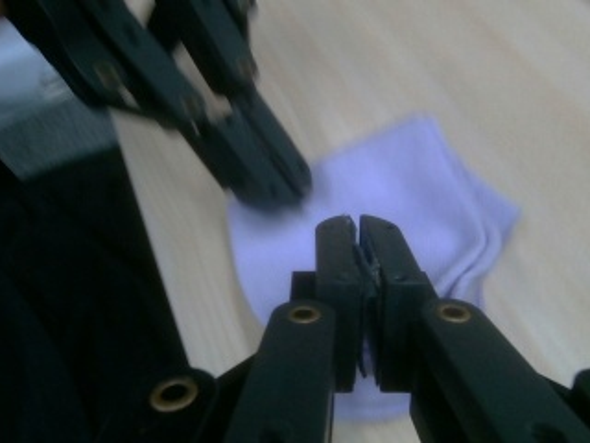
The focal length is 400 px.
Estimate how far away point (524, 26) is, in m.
0.197
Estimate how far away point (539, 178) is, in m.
0.161
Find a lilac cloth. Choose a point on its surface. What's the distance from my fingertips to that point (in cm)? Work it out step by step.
Where the fingertips would meet: pixel (348, 244), depth ≈ 11.2 cm
Lilac cloth: pixel (397, 179), depth ≈ 16.1 cm
Forward = object depth - fingertip depth = 16.1 - 11.2 = 4.9 cm
Right of the fingertips ≈ 2.4 cm
Down from the fingertips ≈ -2.3 cm
Straight-line distance = √(forward² + right² + down²) = √(4.9² + 2.4² + (-2.3)²) = 5.9 cm
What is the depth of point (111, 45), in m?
0.107
